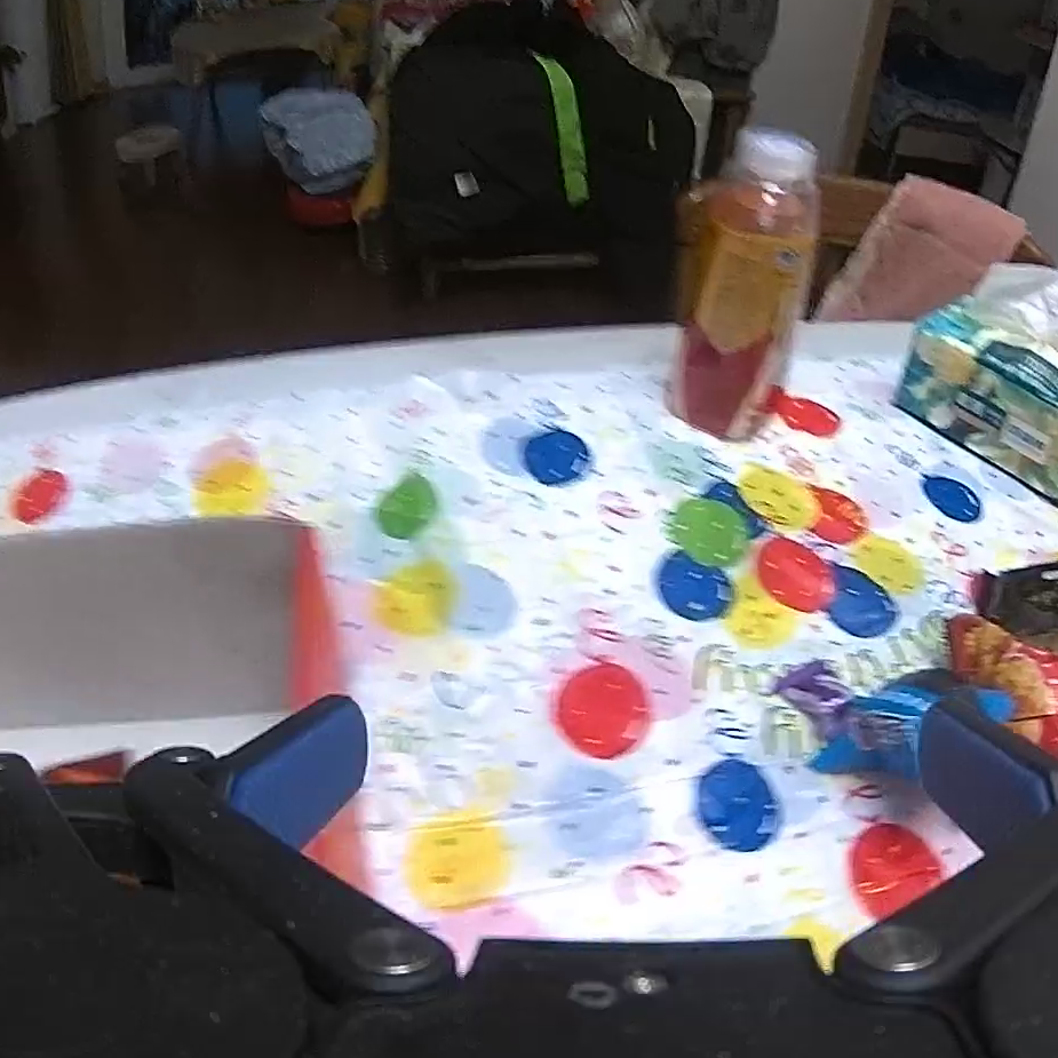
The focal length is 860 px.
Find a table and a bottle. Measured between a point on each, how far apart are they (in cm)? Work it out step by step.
Table: at (93, 424), depth ~ 46.5 cm
Bottle: at (742, 288), depth ~ 46.7 cm
Offset across the image ~ 41.6 cm
Depth offset = 46.7 - 46.5 = 0.2 cm
Straight-line distance = sqrt(offset across the image**2 + depth offset**2) = sqrt(41.6**2 + 0.2**2) = 41.6 cm
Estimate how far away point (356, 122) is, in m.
2.23
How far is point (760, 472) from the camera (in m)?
0.51
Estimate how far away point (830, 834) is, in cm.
33.2
